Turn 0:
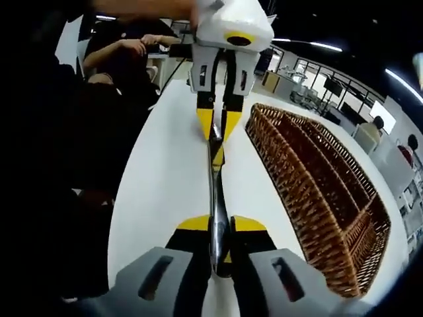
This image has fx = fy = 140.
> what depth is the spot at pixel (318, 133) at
Around 26.2cm
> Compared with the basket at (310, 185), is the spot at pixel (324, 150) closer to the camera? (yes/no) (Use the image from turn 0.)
No
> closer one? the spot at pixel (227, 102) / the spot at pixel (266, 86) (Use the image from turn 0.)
The spot at pixel (227, 102)
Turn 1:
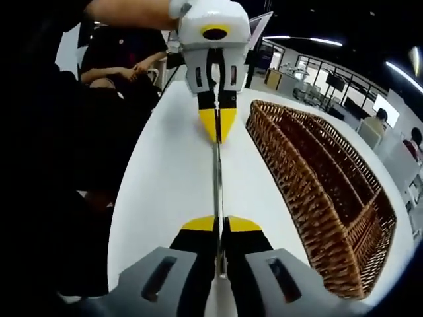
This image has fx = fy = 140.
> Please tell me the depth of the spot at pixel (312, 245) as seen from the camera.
Around 9.3cm
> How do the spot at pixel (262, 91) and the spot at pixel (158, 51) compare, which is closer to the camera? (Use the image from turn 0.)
The spot at pixel (158, 51)
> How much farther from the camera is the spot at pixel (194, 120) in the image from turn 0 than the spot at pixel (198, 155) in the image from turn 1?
6.7cm
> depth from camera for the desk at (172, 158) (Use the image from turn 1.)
Around 17.2cm
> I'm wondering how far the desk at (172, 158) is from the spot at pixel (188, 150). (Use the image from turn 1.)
Around 2.7cm
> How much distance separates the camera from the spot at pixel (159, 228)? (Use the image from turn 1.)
Around 10.5cm
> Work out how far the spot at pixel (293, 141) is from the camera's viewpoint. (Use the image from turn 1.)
Around 24.3cm
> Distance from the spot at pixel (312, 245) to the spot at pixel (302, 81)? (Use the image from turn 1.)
Around 539.1cm
